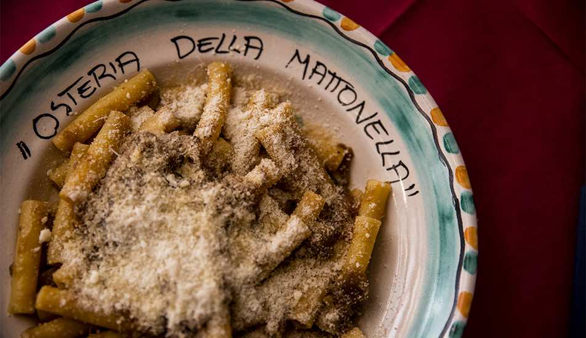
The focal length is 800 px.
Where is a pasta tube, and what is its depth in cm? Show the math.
Location: (64, 211)
Edges: (53, 263), (79, 142)
Apparent span = √((79 − 53)² + (263 − 142)²) = 124 px
Real span ≈ 5.6 cm
Depth = focal length × real span / apparent span = 800 × 5.6 / 124 = 36.1 cm
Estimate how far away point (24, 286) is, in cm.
35.8
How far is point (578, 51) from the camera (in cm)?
46.5
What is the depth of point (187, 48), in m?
0.401
